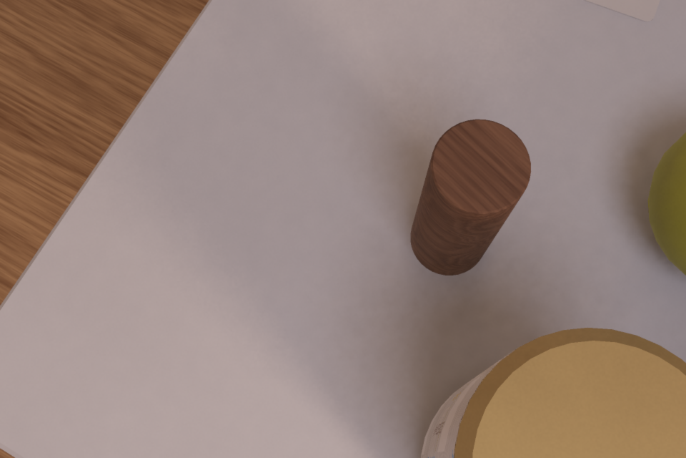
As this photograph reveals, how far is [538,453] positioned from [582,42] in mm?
209

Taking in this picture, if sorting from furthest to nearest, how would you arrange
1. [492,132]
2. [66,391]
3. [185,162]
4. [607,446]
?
[185,162] > [66,391] > [492,132] > [607,446]

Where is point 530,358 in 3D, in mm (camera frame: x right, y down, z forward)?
(48, 33, 223)

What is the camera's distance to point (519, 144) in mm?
263

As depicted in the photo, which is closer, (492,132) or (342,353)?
(492,132)

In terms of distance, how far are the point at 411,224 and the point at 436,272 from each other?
22 mm

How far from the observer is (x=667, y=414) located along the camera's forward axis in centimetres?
21.9

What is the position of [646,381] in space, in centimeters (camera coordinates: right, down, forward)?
(7.7, 3.9, 22.2)

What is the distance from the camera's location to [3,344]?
335 millimetres

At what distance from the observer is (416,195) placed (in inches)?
13.78

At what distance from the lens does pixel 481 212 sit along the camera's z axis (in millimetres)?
258

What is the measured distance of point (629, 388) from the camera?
8.70 inches

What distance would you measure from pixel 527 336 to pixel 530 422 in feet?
0.39

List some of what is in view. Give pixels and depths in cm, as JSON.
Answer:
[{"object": "cylinder", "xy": [468, 195], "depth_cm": 25.9}]

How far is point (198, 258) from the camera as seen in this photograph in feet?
1.13

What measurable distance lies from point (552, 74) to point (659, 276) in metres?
0.09

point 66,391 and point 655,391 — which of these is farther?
point 66,391

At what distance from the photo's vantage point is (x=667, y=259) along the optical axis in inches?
13.50
